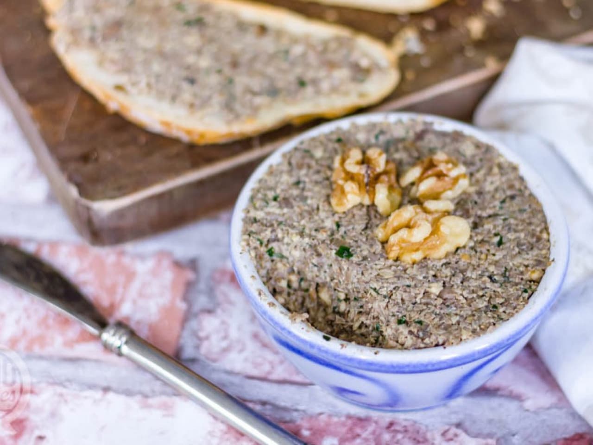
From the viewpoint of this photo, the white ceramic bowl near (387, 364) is 31cm away.
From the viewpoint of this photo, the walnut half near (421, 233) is 33cm away.
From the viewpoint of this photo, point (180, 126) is 42cm away.
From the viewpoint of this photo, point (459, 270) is 33cm away.
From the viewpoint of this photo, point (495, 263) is 33cm away.
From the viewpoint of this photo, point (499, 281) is 33cm away.
